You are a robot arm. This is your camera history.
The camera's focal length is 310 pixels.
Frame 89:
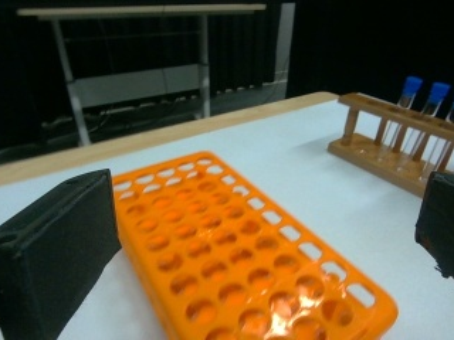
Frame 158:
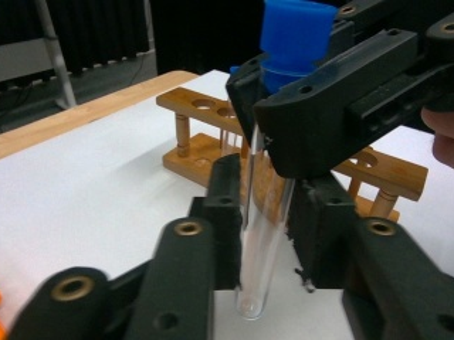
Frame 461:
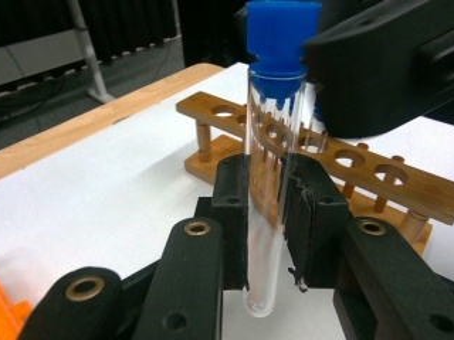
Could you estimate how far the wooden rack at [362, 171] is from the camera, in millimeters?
The wooden rack at [362, 171] sits about 214 millimetres away.
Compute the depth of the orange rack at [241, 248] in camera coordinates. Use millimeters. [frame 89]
Around 226 millimetres.
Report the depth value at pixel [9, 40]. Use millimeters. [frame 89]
About 1311 millimetres from the camera.
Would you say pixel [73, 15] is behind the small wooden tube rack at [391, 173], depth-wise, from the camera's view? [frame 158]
Yes
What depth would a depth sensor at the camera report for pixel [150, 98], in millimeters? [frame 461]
It's about 534 millimetres away.
